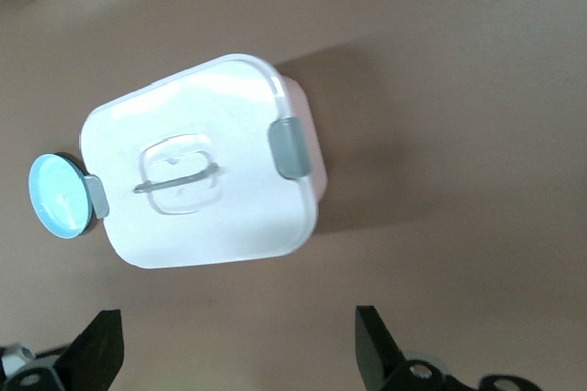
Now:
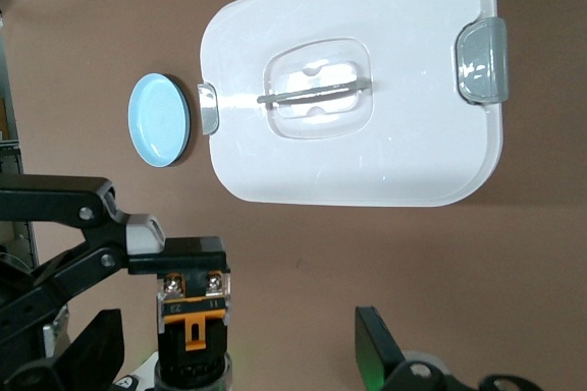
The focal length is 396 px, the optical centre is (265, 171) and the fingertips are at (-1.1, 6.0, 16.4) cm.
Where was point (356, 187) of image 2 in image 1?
[225, 247]
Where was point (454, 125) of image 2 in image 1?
[279, 195]
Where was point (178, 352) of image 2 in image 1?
out of view
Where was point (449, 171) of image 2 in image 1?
[285, 228]
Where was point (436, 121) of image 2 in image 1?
[268, 193]
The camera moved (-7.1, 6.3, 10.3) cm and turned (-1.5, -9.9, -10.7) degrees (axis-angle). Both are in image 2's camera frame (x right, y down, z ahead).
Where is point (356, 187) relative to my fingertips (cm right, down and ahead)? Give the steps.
In image 1: (225, 247)
Lens distortion: small
With the camera's turn undone = (225, 247) rotated by (1.5, 9.9, 10.7) degrees = (281, 234)
Disparity in x = 281 - 356 = -75 px
Pixels from centre = 281 - 265 = 16 px
Depth = (focal length × move right - pixels from centre × move ahead) / disparity = (396 × (-7.1) - 16 × 10.3) / (-75) = (-2811.6 - 164.8) / (-75) = -2976.4 / (-75) = 39.7 cm
Right of the camera = (x - centre x) × depth / focal length = (356 - 265) × 39.7 / 396 = 9.1 cm
Down from the camera = (y - centre y) × depth / focal length = (187 - 171) × 39.7 / 396 = 1.6 cm
Offset = (right, down, depth) - fingertips = (9.1, 1.6, 39.7) - (-1.1, 6.0, 16.4) = (10.2, -4.4, 23.3) cm
Would closing now pinch that exact spot? no
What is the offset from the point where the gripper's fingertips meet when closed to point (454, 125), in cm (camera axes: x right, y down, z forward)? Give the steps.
In image 1: (279, 195)
Lens distortion: small
With the camera's turn undone = (279, 195) rotated by (1.5, 9.9, 10.7) degrees = (344, 194)
Disparity in x = 344 - 454 = -110 px
Pixels from centre = 344 - 265 = 79 px
Depth = (focal length × move right - pixels from centre × move ahead) / disparity = (396 × (-7.1) - 79 × 10.3) / (-110) = (-2811.6 - 813.7) / (-110) = -3625.3 / (-110) = 33.0 cm
Right of the camera = (x - centre x) × depth / focal length = (454 - 265) × 33.0 / 396 = 15.8 cm
Down from the camera = (y - centre y) × depth / focal length = (125 - 171) × 33.0 / 396 = -3.8 cm
Offset = (right, down, depth) - fingertips = (15.8, -3.8, 33.0) - (-1.1, 6.0, 16.4) = (16.9, -9.8, 16.6) cm
Would closing now pinch that exact spot? no
